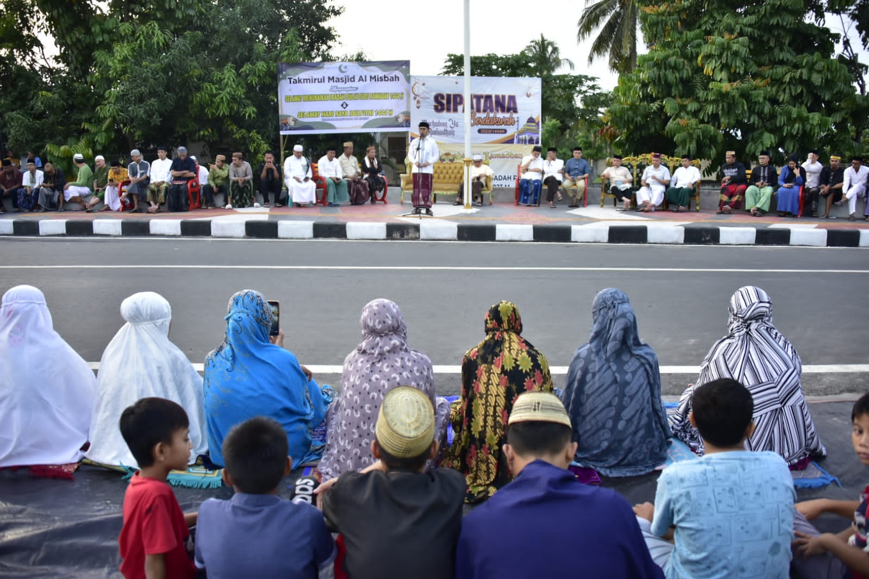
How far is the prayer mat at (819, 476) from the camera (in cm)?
388.3
